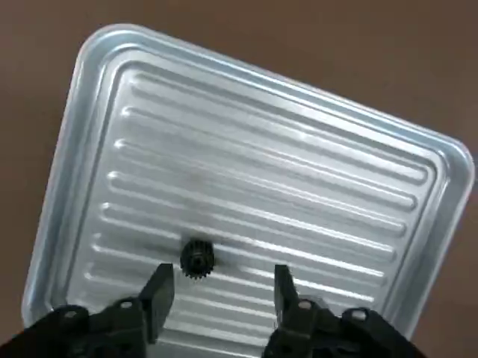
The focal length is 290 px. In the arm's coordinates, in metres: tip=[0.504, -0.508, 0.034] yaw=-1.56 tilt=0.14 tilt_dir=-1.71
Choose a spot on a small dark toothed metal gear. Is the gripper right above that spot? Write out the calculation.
Small dark toothed metal gear: pixel (198, 261)
Where the gripper would land: (221, 252)
Error right in the image ≈ -0.015 m
Error up in the image ≈ 0.000 m
Image right, in the arm's axes = (cos(yaw), sin(yaw)) = (cos(-1.56), sin(-1.56)) = (0.011, -1.000)
Image up, in the arm's axes = (-sin(yaw), cos(yaw)) = (1.000, 0.011)
Move = error right × image right + error up × image up = -0.015 × (0.011, -1.000) + 0.000 × (1.000, 0.011) = (0.000, 0.015) m
Target = tip + move = (0.504, -0.508) + (0.000, 0.015) = (0.504, -0.493) m
Length of the move = √(0.000² + 0.015²) = 0.015 m
Lined up (within 0.02 m)? 0.015 < 0.02, so yes
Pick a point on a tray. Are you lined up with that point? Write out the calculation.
Tray: pixel (187, 141)
Where the gripper would land: (221, 252)
Error right in the image ≈ -0.020 m
Error up in the image ≈ 0.072 m
Image right, in the arm's axes = (cos(yaw), sin(yaw)) = (cos(-1.56), sin(-1.56)) = (0.011, -1.000)
Image up, in the arm's axes = (-sin(yaw), cos(yaw)) = (1.000, 0.011)
Move = error right × image right + error up × image up = -0.020 × (0.011, -1.000) + 0.072 × (1.000, 0.011) = (0.072, 0.021) m
Target = tip + move = (0.504, -0.508) + (0.072, 0.021) = (0.576, -0.487) m
Length of the move = √(0.072² + 0.021²) = 0.075 m
Lined up (within 0.02 m)? 0.075 ≥ 0.02, so no
